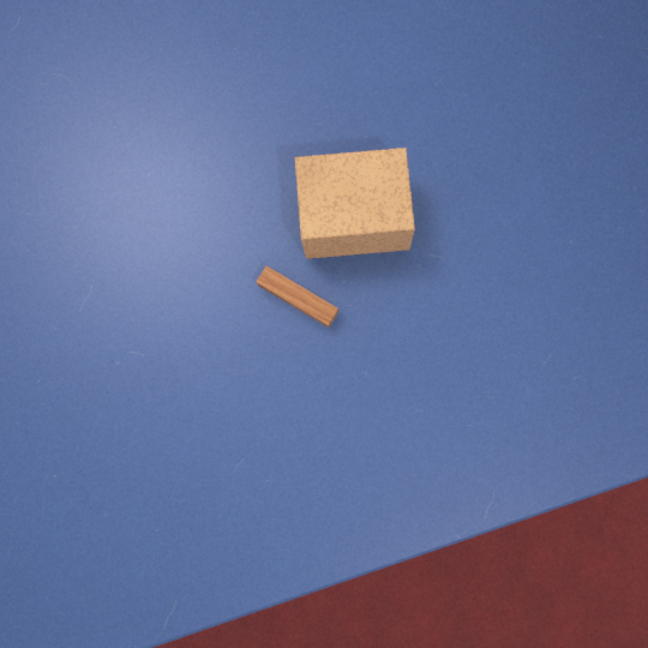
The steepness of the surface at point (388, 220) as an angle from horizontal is 0 degrees.
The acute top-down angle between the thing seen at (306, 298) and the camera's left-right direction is 32 degrees.
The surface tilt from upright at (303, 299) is 89 degrees.
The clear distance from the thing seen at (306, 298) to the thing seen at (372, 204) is 0.8 inches.
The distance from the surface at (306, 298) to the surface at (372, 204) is 3.2 inches.
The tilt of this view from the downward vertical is 11 degrees.
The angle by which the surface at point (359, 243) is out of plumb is 0 degrees.
